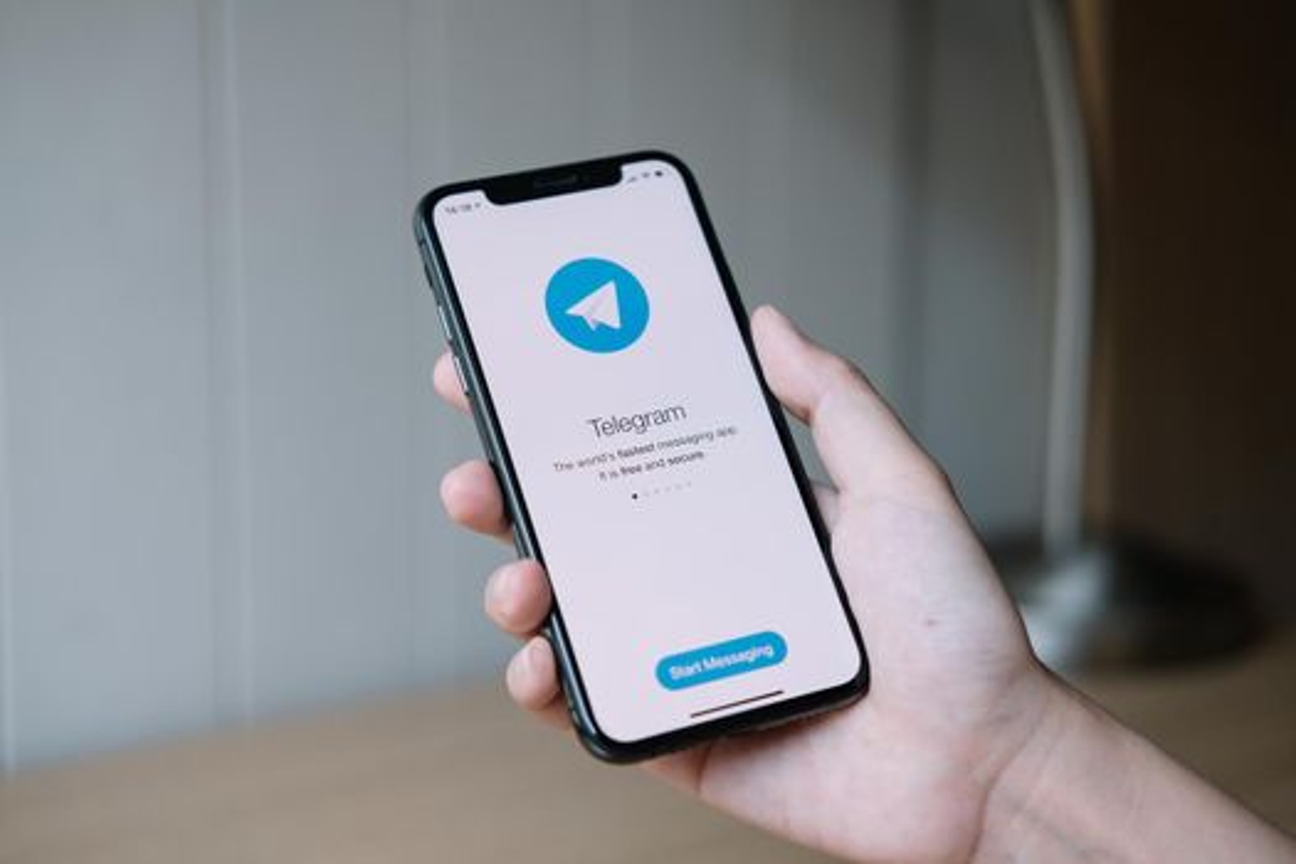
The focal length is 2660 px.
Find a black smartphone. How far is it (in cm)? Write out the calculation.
Location: (638, 452)
Opposite edges: (529, 171), (746, 729)
Size in pixels = √((746 - 529)² + (729 - 171)²) = 599 px
Physical size ≈ 14.3 cm
Distance = focal length · physical size / size in pixels = 2660 · 14.3 / 599 = 63.5 cm
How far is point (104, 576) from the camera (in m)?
0.74
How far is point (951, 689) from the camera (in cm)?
61.9
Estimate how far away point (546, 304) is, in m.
0.64
